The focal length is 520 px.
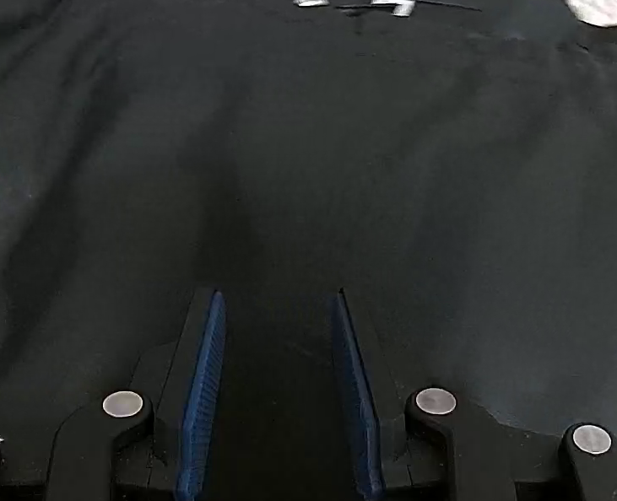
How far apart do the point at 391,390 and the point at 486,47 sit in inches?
7.19

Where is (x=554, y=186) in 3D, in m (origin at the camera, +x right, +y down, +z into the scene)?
(0.084, -0.019, 0.164)

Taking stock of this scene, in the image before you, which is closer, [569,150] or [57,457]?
[57,457]

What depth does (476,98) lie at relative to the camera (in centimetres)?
18.9

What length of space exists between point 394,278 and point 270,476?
0.224 feet

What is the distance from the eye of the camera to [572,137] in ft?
0.573

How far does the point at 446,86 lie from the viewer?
0.194 meters

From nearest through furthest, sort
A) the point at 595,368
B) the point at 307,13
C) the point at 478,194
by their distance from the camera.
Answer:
the point at 595,368 → the point at 478,194 → the point at 307,13

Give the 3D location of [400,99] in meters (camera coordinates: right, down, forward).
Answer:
(0.035, -0.056, 0.189)

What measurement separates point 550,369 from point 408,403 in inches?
3.02

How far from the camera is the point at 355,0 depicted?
262 mm

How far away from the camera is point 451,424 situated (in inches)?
3.05

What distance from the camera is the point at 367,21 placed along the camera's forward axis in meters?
0.224

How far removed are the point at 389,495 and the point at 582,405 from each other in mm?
90

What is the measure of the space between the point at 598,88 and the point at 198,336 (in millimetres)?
191

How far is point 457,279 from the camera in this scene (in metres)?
0.152

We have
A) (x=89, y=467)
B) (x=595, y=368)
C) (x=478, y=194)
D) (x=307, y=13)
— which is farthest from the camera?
(x=307, y=13)

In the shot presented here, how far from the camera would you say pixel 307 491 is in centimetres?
13.7

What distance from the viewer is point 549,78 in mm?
197

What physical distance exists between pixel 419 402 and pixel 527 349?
0.242ft

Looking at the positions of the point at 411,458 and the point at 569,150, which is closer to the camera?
the point at 411,458

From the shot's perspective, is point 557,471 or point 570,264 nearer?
point 557,471

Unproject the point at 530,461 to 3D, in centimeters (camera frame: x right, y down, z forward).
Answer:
(3.5, 3.5, 7.4)
